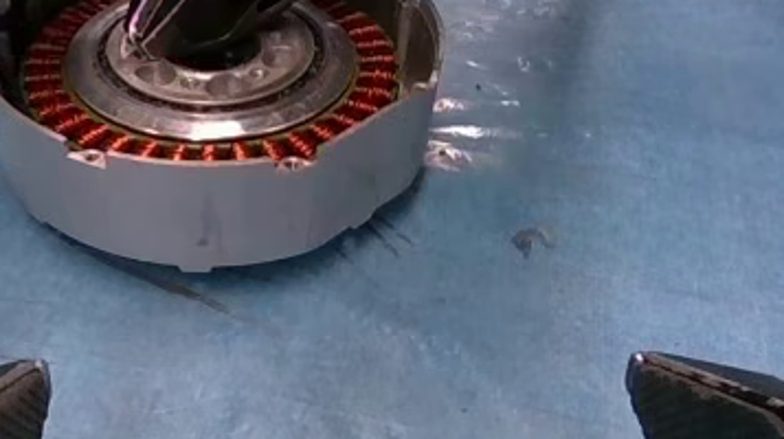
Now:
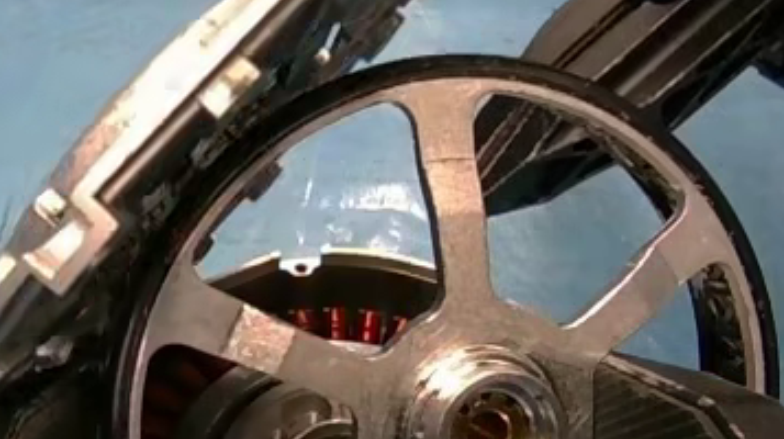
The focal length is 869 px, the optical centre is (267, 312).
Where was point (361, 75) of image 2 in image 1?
moved
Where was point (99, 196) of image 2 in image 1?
moved
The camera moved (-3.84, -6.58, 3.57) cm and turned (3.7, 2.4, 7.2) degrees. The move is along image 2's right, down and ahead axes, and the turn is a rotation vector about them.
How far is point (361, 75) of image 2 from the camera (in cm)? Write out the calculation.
Same point in image 1: it moved, so can't triangulate
Estimated depth ~ 9.4 cm
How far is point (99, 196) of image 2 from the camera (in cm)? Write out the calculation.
Same point in image 1: it moved, so can't triangulate
Estimated depth ~ 7.9 cm
